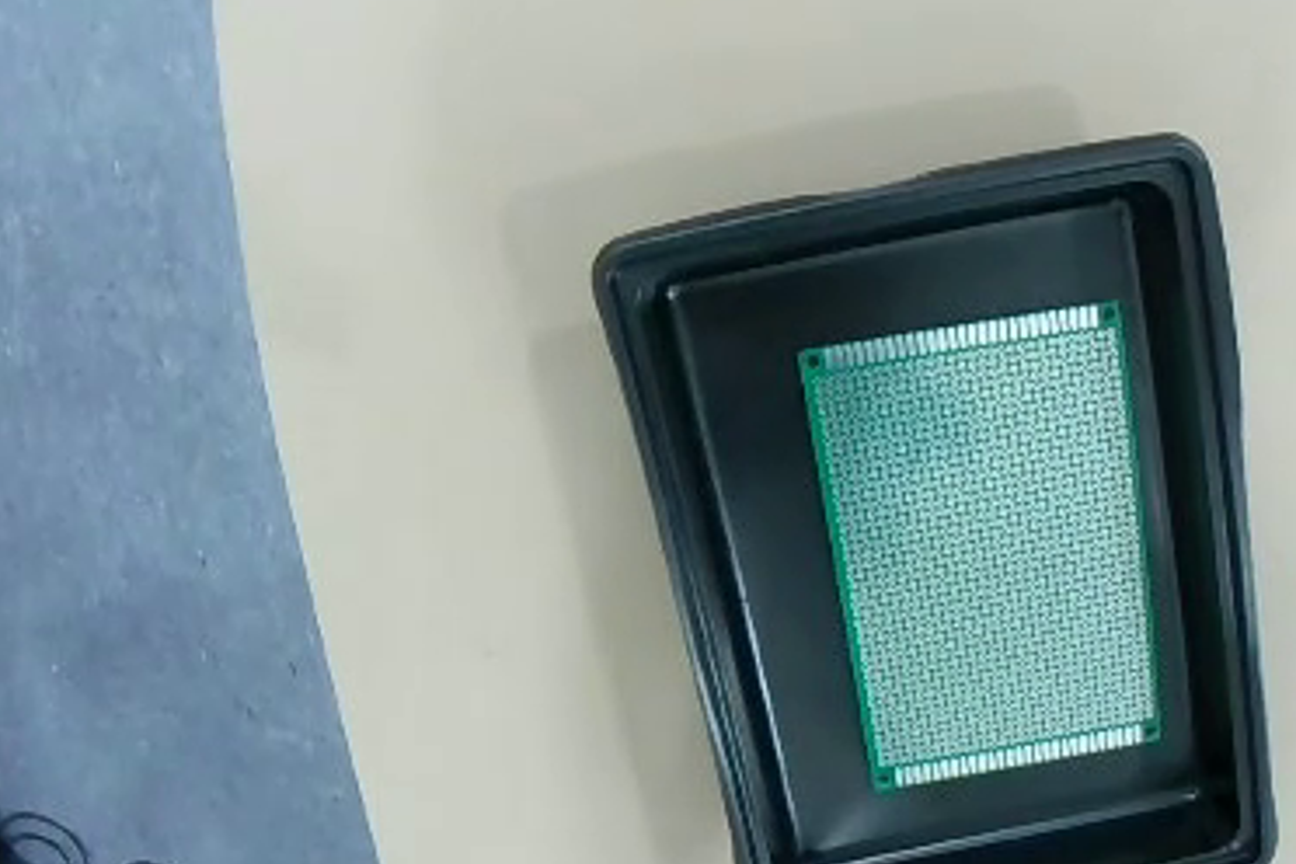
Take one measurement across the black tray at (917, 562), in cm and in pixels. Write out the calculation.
Physical size: about 13.3 cm
Opposite edges: (680, 607), (1241, 502)
Apparent size = sqrt((1241 - 680)^2 + (607 - 502)^2) = 571 px
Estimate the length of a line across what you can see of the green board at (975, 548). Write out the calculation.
Physical size: about 7.8 cm
Opposite edges: (837, 571), (1140, 521)
Apparent size = sqrt((1140 - 837)^2 + (571 - 521)^2) = 307 px
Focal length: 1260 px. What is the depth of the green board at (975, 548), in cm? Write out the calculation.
Distance from the camera = focal length * physical size / apparent size = 1260 * 7.8 / 307 = 32.0 cm
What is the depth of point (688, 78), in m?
0.278
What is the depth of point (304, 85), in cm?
27.5
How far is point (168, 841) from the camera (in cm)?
129.6
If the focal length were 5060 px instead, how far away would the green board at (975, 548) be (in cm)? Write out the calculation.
Distance from the camera = focal length * physical size / apparent size = 5060 * 7.8 / 307 = 128.6 cm
